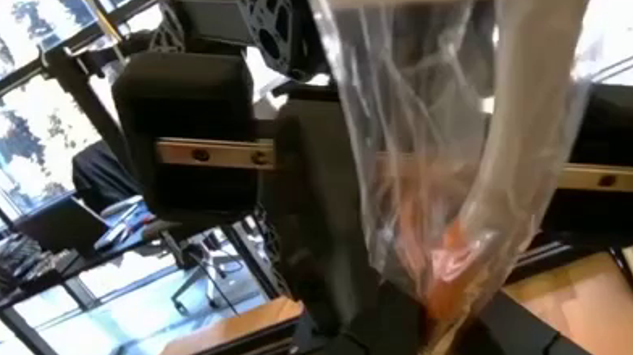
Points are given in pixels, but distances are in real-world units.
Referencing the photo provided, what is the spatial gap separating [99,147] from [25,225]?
845 millimetres

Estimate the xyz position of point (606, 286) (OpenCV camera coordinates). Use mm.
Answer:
(309, 116, 518)

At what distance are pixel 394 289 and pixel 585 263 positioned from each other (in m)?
0.567

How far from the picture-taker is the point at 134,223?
231.2cm

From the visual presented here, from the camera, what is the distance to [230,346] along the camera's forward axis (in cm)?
80.0

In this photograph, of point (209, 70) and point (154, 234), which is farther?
point (154, 234)

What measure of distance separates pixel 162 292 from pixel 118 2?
6.275 ft

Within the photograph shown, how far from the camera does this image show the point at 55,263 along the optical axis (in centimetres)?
230.3

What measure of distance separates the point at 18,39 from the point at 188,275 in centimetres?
182.0

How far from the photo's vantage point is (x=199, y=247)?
3.500 m

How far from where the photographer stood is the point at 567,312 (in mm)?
518

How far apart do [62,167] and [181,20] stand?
3.676 metres

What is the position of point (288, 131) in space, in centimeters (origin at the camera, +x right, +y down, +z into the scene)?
(-0.8, -1.4, 16.9)

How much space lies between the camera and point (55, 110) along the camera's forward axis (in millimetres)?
3624

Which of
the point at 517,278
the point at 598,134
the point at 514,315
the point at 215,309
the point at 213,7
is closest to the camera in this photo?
the point at 514,315

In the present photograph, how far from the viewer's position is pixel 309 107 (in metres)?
0.169

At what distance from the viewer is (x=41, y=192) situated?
3823 mm

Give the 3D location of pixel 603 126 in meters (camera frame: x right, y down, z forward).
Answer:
(0.092, -0.016, 0.158)

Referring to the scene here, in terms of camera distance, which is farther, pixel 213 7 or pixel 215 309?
pixel 215 309

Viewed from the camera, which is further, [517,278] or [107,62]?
[107,62]

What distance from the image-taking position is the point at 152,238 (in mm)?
2100

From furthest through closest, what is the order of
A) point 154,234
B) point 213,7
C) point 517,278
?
point 154,234
point 517,278
point 213,7
